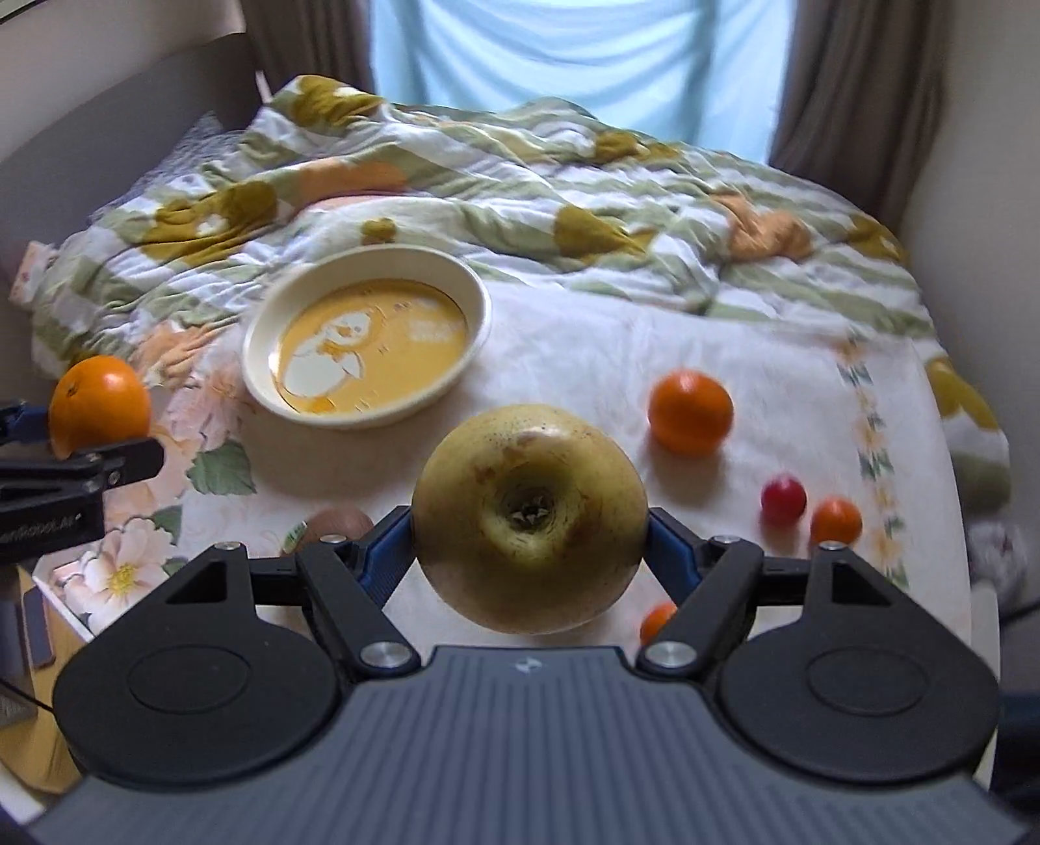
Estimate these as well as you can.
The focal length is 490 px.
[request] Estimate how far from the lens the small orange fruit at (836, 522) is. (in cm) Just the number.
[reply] 24.6
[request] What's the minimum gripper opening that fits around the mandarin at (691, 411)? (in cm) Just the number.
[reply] 5.7
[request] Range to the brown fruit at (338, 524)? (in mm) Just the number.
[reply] 234
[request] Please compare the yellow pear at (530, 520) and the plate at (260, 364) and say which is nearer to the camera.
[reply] yellow pear
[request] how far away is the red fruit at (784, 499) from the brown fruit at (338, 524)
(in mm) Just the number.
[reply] 258
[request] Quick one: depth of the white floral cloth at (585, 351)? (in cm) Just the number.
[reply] 36.6
